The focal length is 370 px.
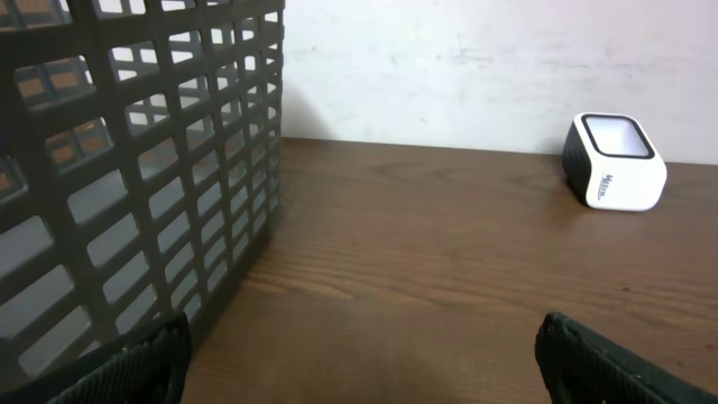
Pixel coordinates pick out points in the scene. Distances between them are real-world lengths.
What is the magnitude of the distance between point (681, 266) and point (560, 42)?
328mm

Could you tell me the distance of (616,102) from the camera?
1.786 feet

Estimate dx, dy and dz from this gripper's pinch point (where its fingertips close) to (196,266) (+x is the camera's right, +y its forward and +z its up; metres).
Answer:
(-0.107, 0.143, -0.008)

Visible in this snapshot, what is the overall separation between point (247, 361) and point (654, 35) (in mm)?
639

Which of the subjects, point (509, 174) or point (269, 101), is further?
point (509, 174)

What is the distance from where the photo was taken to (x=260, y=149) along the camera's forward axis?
11.63 inches

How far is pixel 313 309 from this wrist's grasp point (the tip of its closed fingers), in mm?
234

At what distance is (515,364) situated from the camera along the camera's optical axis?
0.901ft

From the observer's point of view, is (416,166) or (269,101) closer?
(269,101)

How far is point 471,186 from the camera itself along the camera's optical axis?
1.646 feet

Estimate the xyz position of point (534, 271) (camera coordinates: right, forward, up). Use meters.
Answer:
(0.172, 0.361, -0.067)

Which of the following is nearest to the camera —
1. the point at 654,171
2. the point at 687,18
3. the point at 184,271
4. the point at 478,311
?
the point at 184,271

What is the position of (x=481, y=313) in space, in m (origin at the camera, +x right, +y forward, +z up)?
(0.104, 0.315, -0.096)

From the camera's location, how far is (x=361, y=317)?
0.31 meters

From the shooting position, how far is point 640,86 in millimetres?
530

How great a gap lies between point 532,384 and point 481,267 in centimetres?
12.4

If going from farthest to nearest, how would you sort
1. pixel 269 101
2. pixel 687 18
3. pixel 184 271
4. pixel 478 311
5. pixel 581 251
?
pixel 687 18 > pixel 581 251 > pixel 478 311 > pixel 269 101 > pixel 184 271

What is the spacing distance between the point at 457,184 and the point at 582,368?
44.4cm

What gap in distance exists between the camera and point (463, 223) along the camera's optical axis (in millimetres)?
429

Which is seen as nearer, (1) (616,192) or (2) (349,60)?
(1) (616,192)

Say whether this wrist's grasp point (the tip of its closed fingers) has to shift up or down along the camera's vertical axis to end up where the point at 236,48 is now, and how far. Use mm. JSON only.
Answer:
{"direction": "up", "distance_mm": 128}

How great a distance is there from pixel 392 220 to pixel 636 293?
0.817 ft

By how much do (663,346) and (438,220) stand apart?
22.9cm

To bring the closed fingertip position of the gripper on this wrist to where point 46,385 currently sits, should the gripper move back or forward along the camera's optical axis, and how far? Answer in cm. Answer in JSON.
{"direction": "back", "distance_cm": 3.5}

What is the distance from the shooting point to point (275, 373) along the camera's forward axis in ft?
0.87

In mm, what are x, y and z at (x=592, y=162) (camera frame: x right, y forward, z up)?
(276, 433, 49)

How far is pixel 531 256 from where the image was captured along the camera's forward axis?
0.38 m
